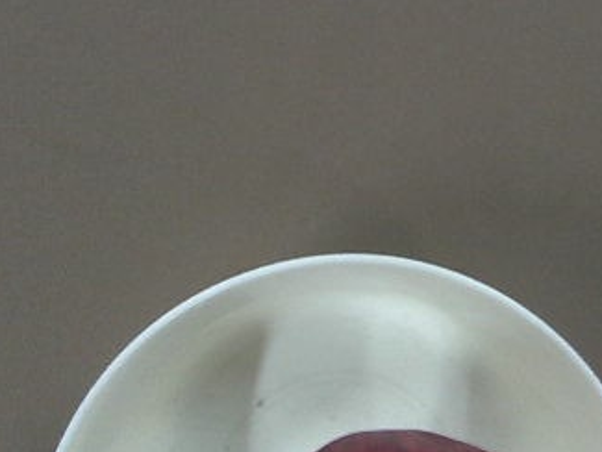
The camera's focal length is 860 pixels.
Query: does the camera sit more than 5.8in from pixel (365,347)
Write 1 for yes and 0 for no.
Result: 1
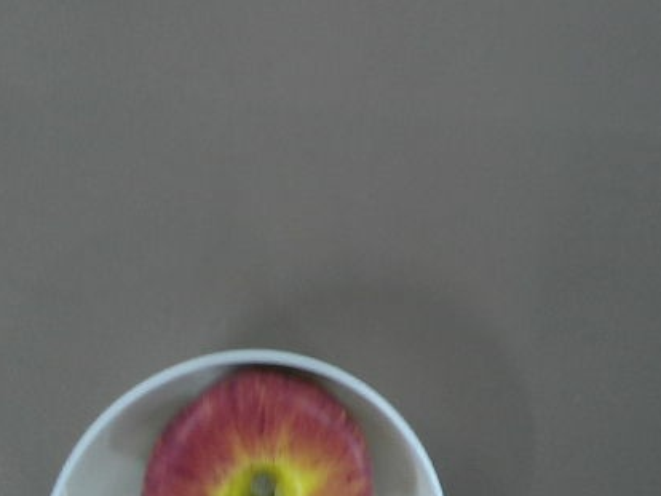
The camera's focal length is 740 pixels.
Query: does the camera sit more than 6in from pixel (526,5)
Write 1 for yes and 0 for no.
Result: 1
